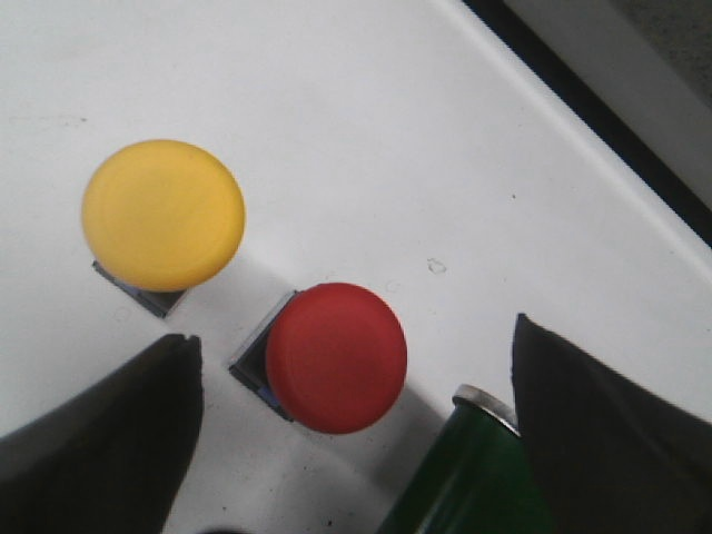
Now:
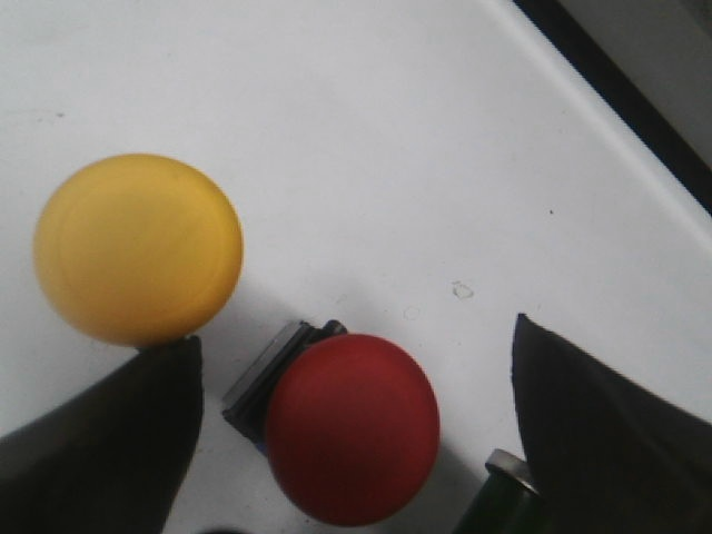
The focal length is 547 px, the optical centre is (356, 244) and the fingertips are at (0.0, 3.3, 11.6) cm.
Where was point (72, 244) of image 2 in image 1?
[111, 209]
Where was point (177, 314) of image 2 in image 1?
[191, 267]
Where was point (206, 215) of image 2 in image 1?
[215, 187]
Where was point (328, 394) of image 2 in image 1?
[316, 327]
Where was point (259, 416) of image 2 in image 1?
[261, 363]
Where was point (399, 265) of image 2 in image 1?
[381, 245]
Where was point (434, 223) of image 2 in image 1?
[411, 208]
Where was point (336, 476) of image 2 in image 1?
[321, 391]
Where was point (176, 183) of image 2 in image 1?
[191, 161]
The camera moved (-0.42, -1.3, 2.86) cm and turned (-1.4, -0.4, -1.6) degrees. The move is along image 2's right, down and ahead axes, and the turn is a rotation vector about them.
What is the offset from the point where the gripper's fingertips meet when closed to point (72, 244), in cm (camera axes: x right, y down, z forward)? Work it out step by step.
In image 1: (111, 209)
Lens distortion: small
With the camera's turn undone = (111, 209) rotated by (1.4, 0.4, 1.6) degrees = (116, 189)
Disparity in y = 189 - 244 = -55 px
Pixels from centre = 189 - 244 = -55 px
Depth = (focal length * move down - pixels from centre * move ahead) / disparity = (547 * (-1.3) - (-55) * 2.86) / (-55) = (-711.1 - (-157.3)) / (-55) = -553.8 / (-55) = 10.1 cm
Right of the camera = (x - centre x) * depth / focal length = (72 - 356) * 10.1 / 547 = -5.2 cm
Down from the camera = (y - centre y) * depth / focal length = (244 - 244) * 10.1 / 547 = 0.0 cm
From the fingertips = (right, down, depth) - fingertips = (-5.2, 0.0, 10.1) - (0.0, 3.3, 11.6) = (-5.2, -3.3, -1.5) cm
Between the fingers? no
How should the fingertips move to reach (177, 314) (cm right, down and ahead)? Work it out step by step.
In image 1: (191, 267)
Lens distortion: small
With the camera's turn undone = (191, 267) rotated by (1.4, 0.4, 1.6) degrees = (195, 249)
Disparity in y = 249 - 314 = -65 px
Pixels from centre = 249 - 244 = 5 px
Depth = (focal length * move down - pixels from centre * move ahead) / disparity = (547 * (-1.3) - 5 * 2.86) / (-65) = (-711.1 - 14.3) / (-65) = -725.4 / (-65) = 11.2 cm
Right of the camera = (x - centre x) * depth / focal length = (177 - 356) * 11.2 / 547 = -3.7 cm
Down from the camera = (y - centre y) * depth / focal length = (314 - 244) * 11.2 / 547 = 1.4 cm
From the fingertips = (right, down, depth) - fingertips = (-3.7, 1.4, 11.2) - (0.0, 3.3, 11.6) = (-3.7, -1.9, -0.4) cm
Between the fingers? maybe
